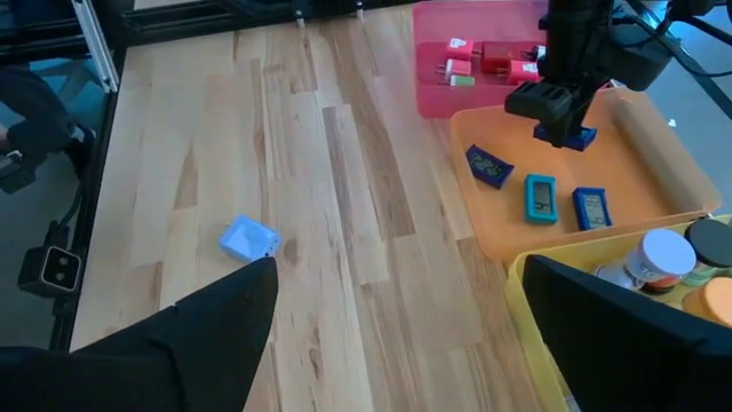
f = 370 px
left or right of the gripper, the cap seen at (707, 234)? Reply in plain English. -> Should be right.
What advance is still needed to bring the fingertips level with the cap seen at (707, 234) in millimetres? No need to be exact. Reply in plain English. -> That'd be 209 millimeters.
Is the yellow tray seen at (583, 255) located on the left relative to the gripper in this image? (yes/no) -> No
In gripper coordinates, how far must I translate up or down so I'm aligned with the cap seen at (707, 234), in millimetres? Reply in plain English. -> It's 86 millimeters down.
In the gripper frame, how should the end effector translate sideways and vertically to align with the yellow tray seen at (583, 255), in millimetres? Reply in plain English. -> Go 215 millimeters right and 132 millimeters down.
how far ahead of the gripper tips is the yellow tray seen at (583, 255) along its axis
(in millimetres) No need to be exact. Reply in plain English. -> Around 253 millimeters to go.
